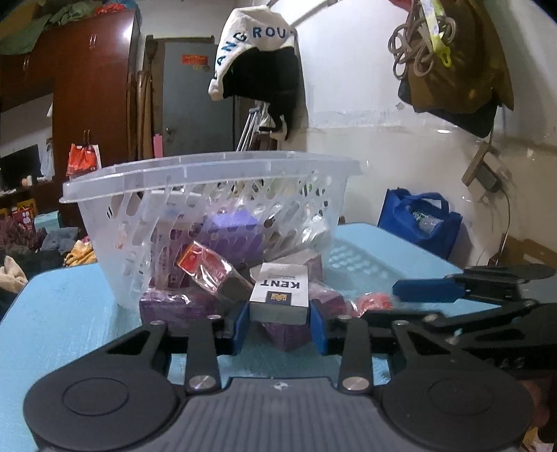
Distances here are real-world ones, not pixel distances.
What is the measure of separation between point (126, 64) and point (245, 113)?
52.13 inches

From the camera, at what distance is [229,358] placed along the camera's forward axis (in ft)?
0.578

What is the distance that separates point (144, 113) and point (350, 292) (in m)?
2.711

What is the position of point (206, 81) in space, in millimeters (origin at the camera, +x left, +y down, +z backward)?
(732, -1700, -2202)

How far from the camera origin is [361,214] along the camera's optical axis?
40.02 inches

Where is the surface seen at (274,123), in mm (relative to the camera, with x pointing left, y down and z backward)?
(19, -681, -1316)

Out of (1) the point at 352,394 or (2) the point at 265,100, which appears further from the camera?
(2) the point at 265,100

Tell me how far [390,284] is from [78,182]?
0.313 metres

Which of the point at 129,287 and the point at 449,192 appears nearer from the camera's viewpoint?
the point at 129,287

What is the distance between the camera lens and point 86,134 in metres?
1.657

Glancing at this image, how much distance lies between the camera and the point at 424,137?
2.159ft

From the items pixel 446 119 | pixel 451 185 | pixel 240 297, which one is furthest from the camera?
pixel 451 185

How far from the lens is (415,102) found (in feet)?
1.512

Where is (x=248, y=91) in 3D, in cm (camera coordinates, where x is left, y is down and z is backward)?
(15.2, -79.9, -115.5)

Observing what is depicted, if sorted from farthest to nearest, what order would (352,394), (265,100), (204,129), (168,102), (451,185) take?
(204,129) > (168,102) > (265,100) > (451,185) > (352,394)

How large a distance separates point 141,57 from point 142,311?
303.1cm

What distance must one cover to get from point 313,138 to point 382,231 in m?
0.968

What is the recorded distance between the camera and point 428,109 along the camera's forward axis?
1.470 ft

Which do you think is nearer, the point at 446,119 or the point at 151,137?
the point at 446,119

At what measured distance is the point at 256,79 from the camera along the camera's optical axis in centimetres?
113.3

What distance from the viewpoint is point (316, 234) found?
10.14 inches

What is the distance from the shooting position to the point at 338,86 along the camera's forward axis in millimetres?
976

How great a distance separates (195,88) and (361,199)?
2187 mm
